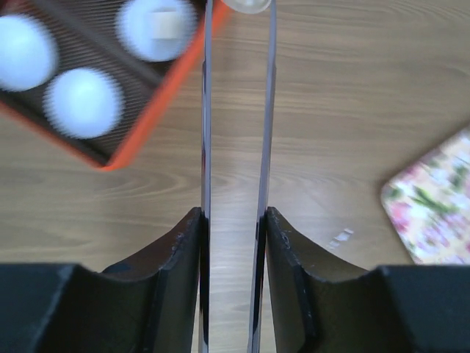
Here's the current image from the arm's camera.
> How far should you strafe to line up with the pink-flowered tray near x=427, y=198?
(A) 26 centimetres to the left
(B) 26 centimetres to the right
B
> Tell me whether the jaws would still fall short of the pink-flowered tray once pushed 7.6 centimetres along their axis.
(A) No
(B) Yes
B
